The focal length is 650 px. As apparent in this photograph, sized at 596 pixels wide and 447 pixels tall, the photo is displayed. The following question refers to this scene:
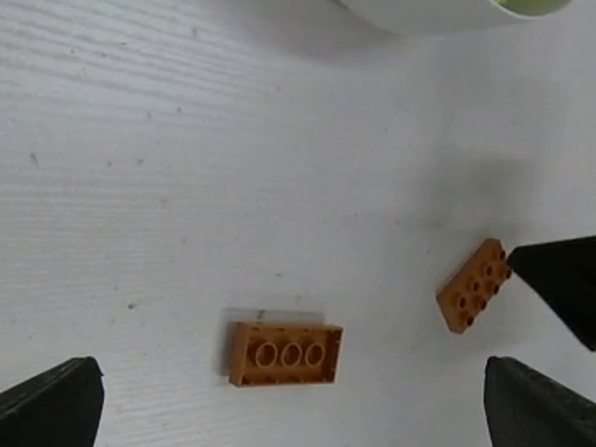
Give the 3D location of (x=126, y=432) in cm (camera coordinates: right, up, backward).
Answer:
(-7.9, -9.6, -28.7)

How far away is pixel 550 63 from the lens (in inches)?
18.49

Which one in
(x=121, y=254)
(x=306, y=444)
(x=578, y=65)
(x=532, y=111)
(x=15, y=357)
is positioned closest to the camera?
(x=15, y=357)

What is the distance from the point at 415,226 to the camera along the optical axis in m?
0.396

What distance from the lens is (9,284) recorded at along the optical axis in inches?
9.94

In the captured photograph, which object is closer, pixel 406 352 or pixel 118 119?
pixel 118 119

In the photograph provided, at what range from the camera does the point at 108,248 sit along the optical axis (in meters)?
0.277

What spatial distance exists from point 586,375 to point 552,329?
86 mm

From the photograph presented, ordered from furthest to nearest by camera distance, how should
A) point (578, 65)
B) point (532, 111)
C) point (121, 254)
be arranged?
point (578, 65) → point (532, 111) → point (121, 254)

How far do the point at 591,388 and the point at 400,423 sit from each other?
0.260 metres

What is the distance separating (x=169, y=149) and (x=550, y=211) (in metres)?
0.320

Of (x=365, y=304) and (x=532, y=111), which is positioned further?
(x=532, y=111)

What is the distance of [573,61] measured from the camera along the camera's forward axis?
19.23 inches

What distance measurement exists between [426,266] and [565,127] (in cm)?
17.7

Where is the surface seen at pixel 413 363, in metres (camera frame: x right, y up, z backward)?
(0.074, -0.090, -0.407)

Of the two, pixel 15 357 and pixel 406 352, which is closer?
pixel 15 357

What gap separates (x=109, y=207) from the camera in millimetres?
276

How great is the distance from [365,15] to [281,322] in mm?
157

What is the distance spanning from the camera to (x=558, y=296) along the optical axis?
13.77 inches

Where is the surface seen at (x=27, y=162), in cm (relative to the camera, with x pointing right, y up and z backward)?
(-10.4, 2.3, -25.4)

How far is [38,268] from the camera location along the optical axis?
259 millimetres

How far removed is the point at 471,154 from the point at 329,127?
0.402 feet

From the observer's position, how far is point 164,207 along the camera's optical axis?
29.1 centimetres
